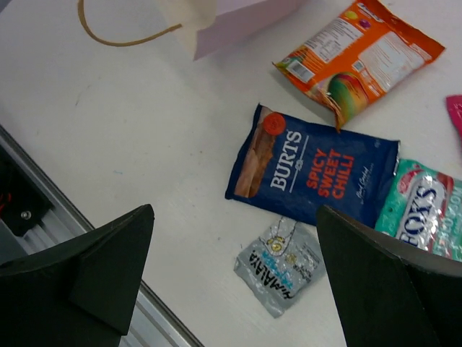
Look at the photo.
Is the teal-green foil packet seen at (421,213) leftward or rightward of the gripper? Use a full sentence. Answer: The lateral correction needed for the teal-green foil packet seen at (421,213) is to the right.
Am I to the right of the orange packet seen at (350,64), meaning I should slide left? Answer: No.
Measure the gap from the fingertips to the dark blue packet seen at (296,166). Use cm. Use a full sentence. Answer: The gap between the jaw tips and the dark blue packet seen at (296,166) is about 23.1 cm.
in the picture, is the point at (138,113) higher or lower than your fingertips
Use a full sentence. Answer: In the picture, the point at (138,113) appears higher than the fingertips.
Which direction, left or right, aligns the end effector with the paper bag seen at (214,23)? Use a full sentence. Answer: Measured against the claw, the paper bag seen at (214,23) lies left.
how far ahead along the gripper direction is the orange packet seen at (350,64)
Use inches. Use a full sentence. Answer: In the pointing direction, the distance still to close between the jaws and the orange packet seen at (350,64) is 9.9 in.
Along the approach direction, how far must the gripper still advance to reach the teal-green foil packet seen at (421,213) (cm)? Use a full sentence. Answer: Depth-wise, along the approach, the teal-green foil packet seen at (421,213) lies in front of the fingers by 9.0 cm.
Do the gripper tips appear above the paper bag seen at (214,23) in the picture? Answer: No.
